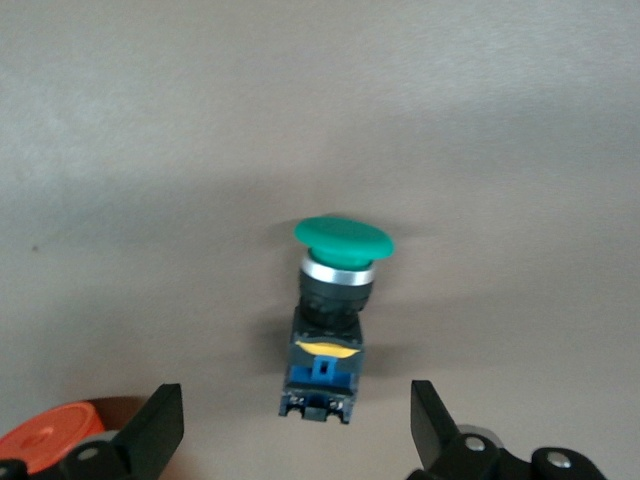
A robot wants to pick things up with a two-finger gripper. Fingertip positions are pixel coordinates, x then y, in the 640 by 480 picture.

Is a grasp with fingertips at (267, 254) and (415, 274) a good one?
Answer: Yes

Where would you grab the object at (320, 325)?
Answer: [[267, 305], [384, 315]]

